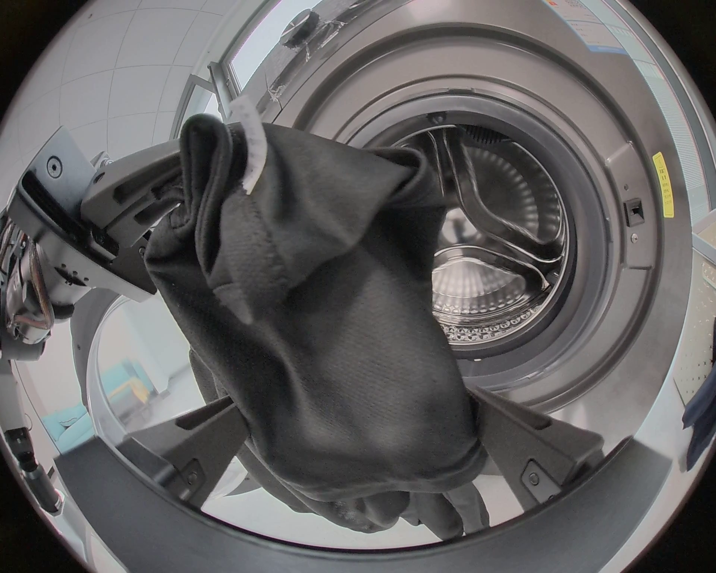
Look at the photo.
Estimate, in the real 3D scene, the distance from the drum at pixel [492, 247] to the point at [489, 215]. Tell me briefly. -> About 2.8 inches apart.
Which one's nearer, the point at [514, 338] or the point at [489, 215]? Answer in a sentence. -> That's the point at [514, 338].
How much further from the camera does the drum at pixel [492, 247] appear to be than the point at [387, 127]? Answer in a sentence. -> The gap is 9.1 inches.
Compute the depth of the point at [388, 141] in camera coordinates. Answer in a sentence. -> It's about 6.8 inches away.
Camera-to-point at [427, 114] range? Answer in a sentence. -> The depth is 4.8 inches.
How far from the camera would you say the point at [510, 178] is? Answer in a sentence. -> It's about 12.0 inches away.
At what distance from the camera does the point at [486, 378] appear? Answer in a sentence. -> I'd estimate 7.5 inches.
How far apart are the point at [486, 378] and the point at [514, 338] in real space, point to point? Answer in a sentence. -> It's about 2.8 inches.
